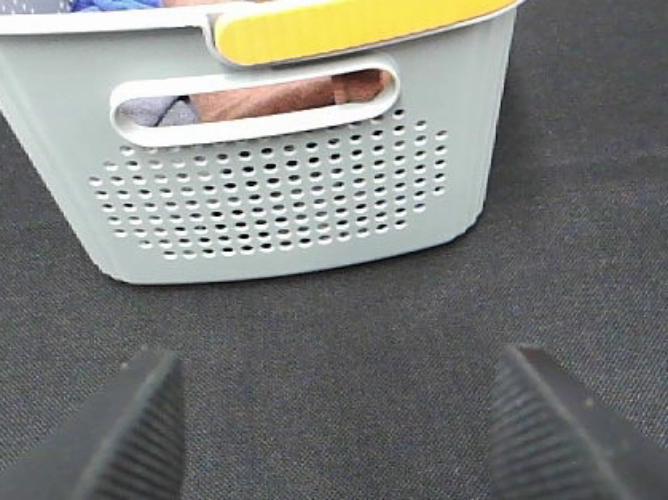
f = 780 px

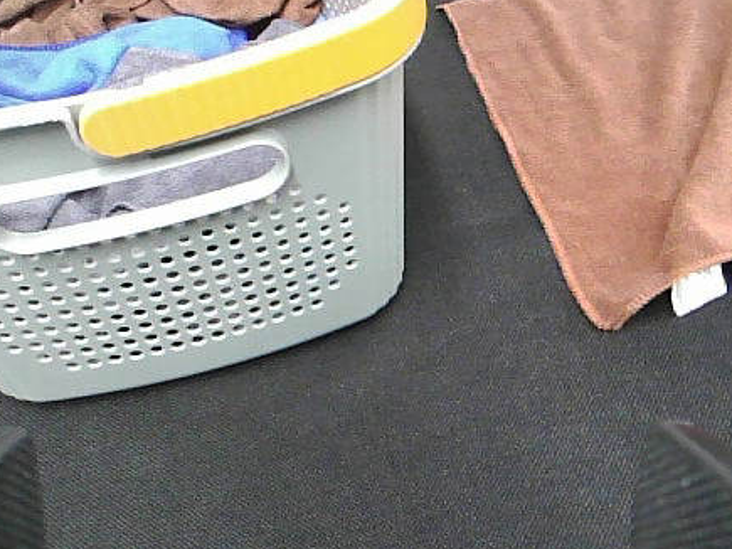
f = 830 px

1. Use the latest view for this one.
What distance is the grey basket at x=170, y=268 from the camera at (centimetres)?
36.3 centimetres.
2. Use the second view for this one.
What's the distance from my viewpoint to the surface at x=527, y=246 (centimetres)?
48.1 centimetres.
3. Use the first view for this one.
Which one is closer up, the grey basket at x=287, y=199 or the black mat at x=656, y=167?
The grey basket.
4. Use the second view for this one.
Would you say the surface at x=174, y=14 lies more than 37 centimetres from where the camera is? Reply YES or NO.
YES.
